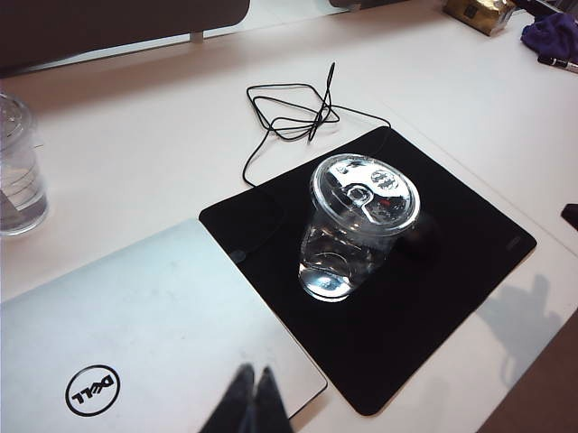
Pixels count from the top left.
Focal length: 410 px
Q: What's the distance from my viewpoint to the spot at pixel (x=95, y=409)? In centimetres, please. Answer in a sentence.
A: The estimated depth of the spot at pixel (x=95, y=409) from the camera is 33 cm.
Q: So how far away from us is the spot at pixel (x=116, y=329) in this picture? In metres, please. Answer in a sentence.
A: The range from the camera to the spot at pixel (x=116, y=329) is 0.37 m.
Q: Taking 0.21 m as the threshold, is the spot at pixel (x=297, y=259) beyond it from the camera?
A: Yes.
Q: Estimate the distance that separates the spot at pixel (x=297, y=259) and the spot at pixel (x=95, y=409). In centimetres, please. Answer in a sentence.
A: In the real scene, the spot at pixel (x=297, y=259) and the spot at pixel (x=95, y=409) are separated by 24 cm, point to point.
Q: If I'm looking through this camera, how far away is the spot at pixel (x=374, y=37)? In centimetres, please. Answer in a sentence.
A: Looking through the camera, the spot at pixel (x=374, y=37) is about 89 cm away.
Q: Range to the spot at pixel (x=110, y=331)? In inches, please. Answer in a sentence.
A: Seen from the camera, the spot at pixel (x=110, y=331) lies at a depth of 14 in.
